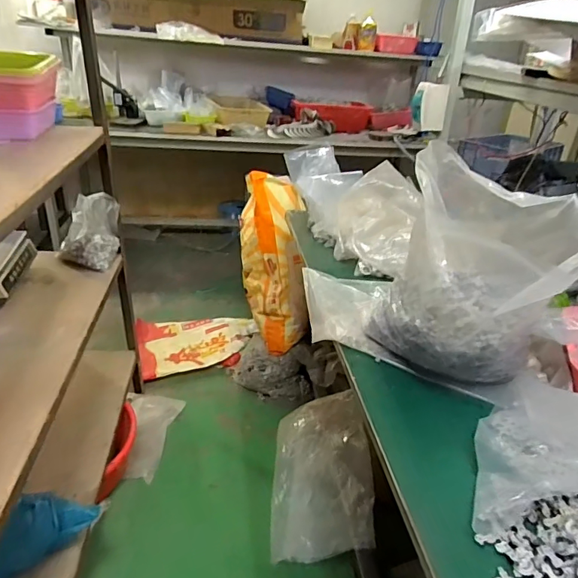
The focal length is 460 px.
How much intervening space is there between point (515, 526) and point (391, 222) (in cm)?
85.3

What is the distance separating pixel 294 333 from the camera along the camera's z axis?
1767mm

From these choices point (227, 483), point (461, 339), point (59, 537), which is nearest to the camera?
point (461, 339)

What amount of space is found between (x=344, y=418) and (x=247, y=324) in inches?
31.83

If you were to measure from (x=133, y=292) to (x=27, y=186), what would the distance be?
174.8 cm

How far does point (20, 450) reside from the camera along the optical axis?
792 mm

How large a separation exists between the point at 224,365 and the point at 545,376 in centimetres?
132.8

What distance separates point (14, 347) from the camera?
3.422 feet

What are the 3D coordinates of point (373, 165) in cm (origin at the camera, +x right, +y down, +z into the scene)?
(25.3, -36.9, 139.1)

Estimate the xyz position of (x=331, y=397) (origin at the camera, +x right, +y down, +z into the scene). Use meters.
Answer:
(0.137, 0.349, 1.480)

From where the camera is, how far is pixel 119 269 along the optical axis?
4.721ft

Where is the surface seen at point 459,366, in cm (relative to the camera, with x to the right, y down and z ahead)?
(27.6, 12.6, 74.1)

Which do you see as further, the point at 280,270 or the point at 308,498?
the point at 280,270

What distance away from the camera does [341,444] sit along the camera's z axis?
1.369m

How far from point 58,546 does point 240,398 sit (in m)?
0.904

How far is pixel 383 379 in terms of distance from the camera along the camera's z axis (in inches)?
31.52

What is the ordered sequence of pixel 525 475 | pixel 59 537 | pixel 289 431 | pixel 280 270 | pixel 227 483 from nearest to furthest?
pixel 525 475 → pixel 59 537 → pixel 227 483 → pixel 289 431 → pixel 280 270

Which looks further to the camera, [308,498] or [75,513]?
[308,498]

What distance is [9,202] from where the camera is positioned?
76.9 cm

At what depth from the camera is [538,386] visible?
2.529 ft

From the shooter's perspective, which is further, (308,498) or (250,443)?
(250,443)

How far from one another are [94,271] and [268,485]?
0.839m

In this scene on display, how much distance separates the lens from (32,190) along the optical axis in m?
0.833
